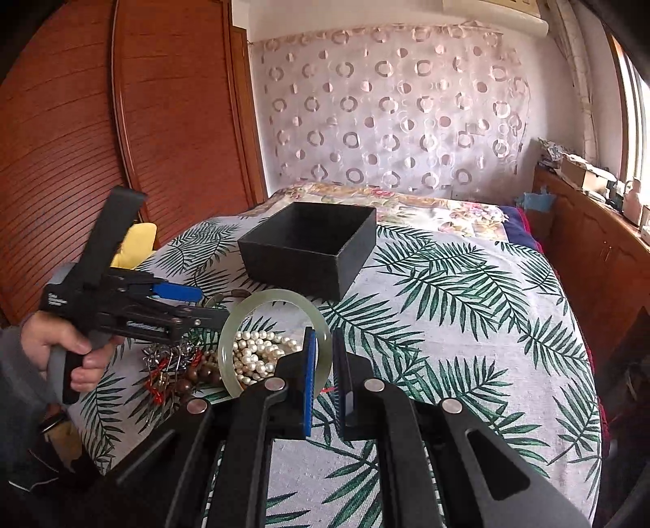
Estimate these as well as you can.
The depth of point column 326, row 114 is 182.8 cm.
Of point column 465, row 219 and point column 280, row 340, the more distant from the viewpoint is point column 465, row 219.
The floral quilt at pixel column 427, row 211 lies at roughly 115.6 cm from the camera.
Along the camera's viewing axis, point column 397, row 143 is 178.1 cm out.
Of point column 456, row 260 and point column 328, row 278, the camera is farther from point column 456, row 260.
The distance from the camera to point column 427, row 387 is 16.8 cm.
